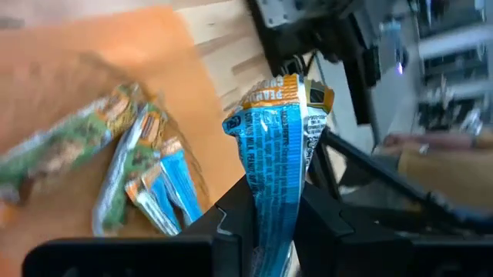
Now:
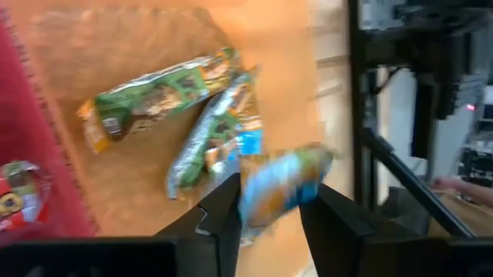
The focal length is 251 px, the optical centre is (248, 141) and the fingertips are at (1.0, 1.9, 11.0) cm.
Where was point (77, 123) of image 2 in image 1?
out of view
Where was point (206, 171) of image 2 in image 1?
[133, 205]
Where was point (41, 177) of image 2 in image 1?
out of view
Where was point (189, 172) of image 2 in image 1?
[115, 210]
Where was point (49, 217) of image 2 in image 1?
out of view
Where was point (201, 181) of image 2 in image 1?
[130, 215]
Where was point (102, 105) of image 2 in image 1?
out of view
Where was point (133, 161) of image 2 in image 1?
[52, 218]
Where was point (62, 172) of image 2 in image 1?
out of view
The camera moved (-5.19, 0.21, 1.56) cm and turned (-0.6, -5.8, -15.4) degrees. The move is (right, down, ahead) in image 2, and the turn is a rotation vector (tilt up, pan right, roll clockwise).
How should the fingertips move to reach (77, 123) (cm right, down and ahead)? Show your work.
Match in image 1: out of view, so can't triangulate
Estimated depth: about 15.8 cm
Right of the camera = (x - centre x) * depth / focal length = (77 - 248) * 15.8 / 251 = -10.8 cm
Down from the camera = (y - centre y) * depth / focal length = (123 - 141) * 15.8 / 251 = -1.1 cm
From the fingertips = (right, down, depth) - fingertips = (-10.8, -1.1, 15.8) - (1.0, 1.9, 11.0) = (-11.8, -3.0, 4.8) cm
If I closed now, would that point be between the fingertips? no
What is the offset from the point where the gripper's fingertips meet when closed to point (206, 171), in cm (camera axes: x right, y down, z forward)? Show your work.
Match in image 1: (133, 205)
Lens distortion: small
Corrected for the turn = (133, 205) rotated by (0.6, 5.8, 15.4) degrees = (151, 172)
Shift in x = 151 - 206 = -55 px
Pixels from centre = 151 - 248 = -97 px
Depth = (focal length * move right - pixels from centre * move ahead) / shift = (251 * (-5.19) - (-97) * 1.56) / (-55) = (-1302.69 - (-151.32)) / (-55) = -1151.37 / (-55) = 20.9 cm
Right of the camera = (x - centre x) * depth / focal length = (206 - 248) * 20.9 / 251 = -3.5 cm
Down from the camera = (y - centre y) * depth / focal length = (171 - 141) * 20.9 / 251 = 2.5 cm
From the fingertips = (right, down, depth) - fingertips = (-3.5, 2.5, 20.9) - (1.0, 1.9, 11.0) = (-4.5, 0.6, 9.9) cm
If I closed now, would that point be between the fingertips? no
